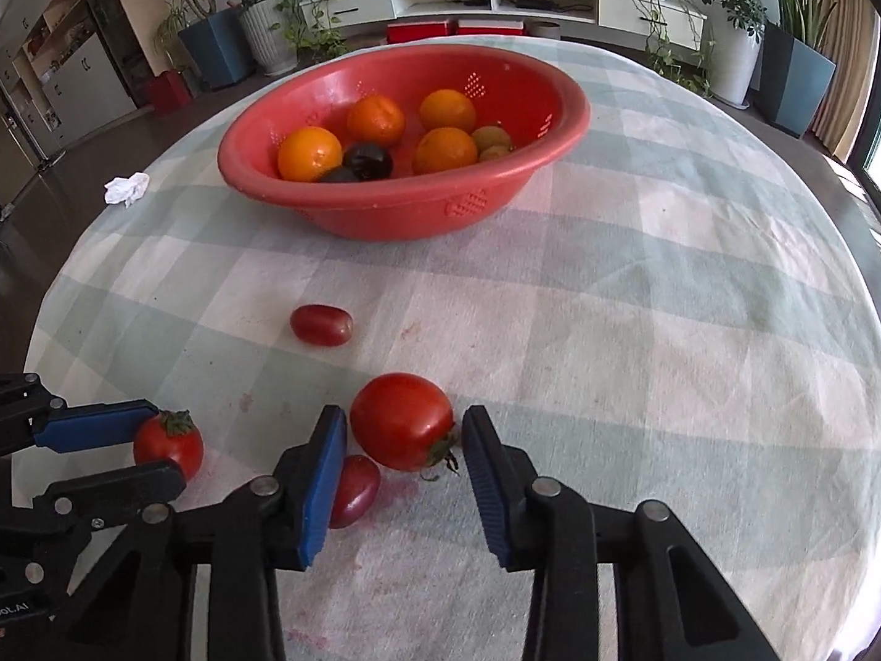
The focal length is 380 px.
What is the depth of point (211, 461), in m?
0.14
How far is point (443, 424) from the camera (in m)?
0.11
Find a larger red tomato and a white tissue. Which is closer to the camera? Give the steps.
Larger red tomato: at (401, 419), depth ≈ 11.2 cm
White tissue: at (121, 191), depth ≈ 26.9 cm
Depths: 11.2 < 26.9
Closer to the camera: larger red tomato
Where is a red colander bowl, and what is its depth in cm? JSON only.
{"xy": [521, 94], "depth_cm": 19.4}
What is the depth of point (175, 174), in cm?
28.9
